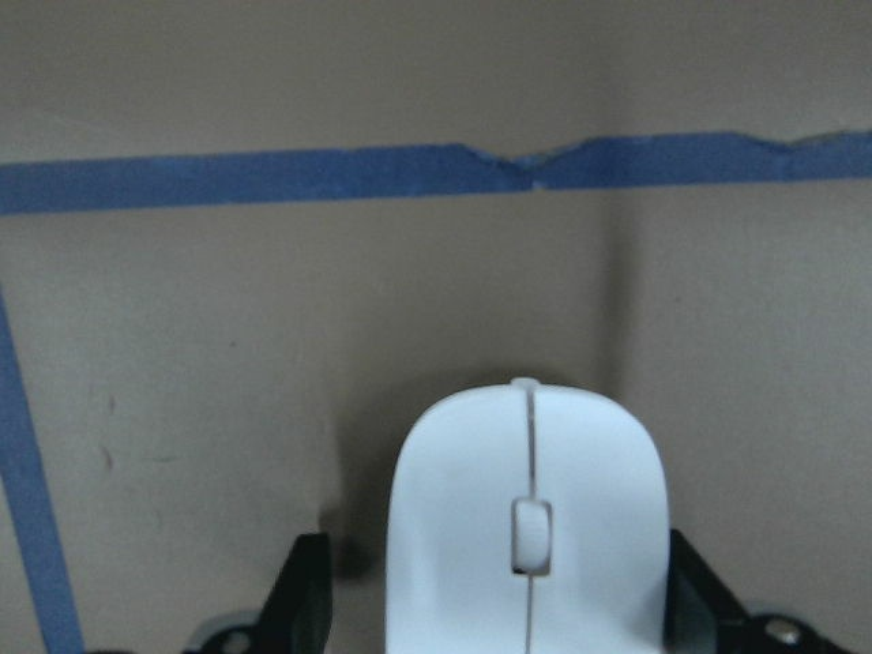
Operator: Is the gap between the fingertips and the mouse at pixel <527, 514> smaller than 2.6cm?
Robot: No.
